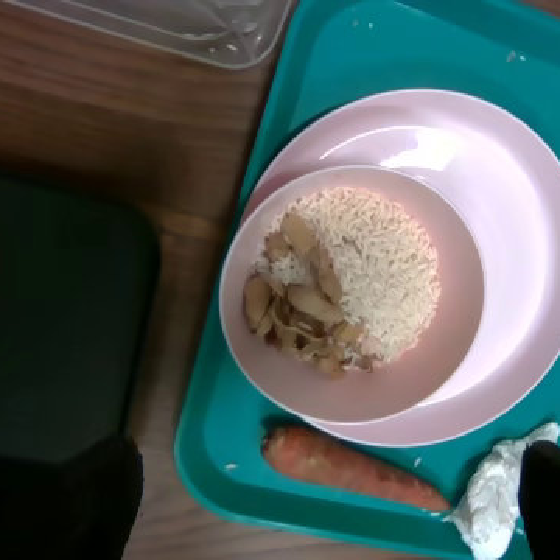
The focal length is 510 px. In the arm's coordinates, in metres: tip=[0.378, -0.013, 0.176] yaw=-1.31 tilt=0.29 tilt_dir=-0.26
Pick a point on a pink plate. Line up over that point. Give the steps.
Pink plate: at (430, 133)
Where the gripper would land: (285, 287)
Gap right in the picture ~ 0.074 m
Gap up in the picture ~ 0.075 m
Picture right, in the arm's axes = (cos(yaw), sin(yaw)) = (cos(-1.31), sin(-1.31)) = (0.258, -0.966)
Picture up, in the arm's axes = (-sin(yaw), cos(yaw)) = (0.966, 0.258)
Move = gap right * picture right + gap up * picture up = 0.074 * (0.258, -0.966) + 0.075 * (0.966, 0.258) = (0.092, -0.052) m
Target = tip + move = (0.378, -0.013) + (0.092, -0.052) = (0.470, -0.065) m
Length of the move = sqrt(0.092**2 + (-0.052)**2) = 0.106 m
Lined up to begin with (within 0.02 m)? 0.106 >= 0.02, so no
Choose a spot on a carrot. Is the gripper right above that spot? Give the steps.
Carrot: at (305, 453)
Where the gripper would land: (285, 287)
Gap right in the picture ~ 0.010 m
Gap up in the picture ~ -0.090 m
Picture right, in the arm's axes = (cos(yaw), sin(yaw)) = (cos(-1.31), sin(-1.31)) = (0.258, -0.966)
Picture up, in the arm's axes = (-sin(yaw), cos(yaw)) = (0.966, 0.258)
Move = gap right * picture right + gap up * picture up = 0.010 * (0.258, -0.966) + (-0.090) * (0.966, 0.258) = (-0.084, -0.033) m
Target = tip + move = (0.378, -0.013) + (-0.084, -0.033) = (0.294, -0.046) m
Length of the move = sqrt((-0.084)**2 + (-0.033)**2) = 0.090 m
Lined up (within 0.02 m)? 0.090 >= 0.02, so no
